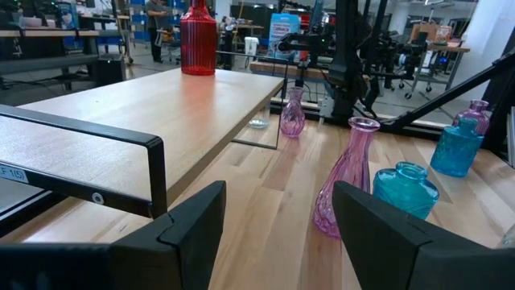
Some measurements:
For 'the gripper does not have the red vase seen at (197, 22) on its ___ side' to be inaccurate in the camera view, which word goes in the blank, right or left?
left

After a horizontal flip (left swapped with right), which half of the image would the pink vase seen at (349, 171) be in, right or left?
left

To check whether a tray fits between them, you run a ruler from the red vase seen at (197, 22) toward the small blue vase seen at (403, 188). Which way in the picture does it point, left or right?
right

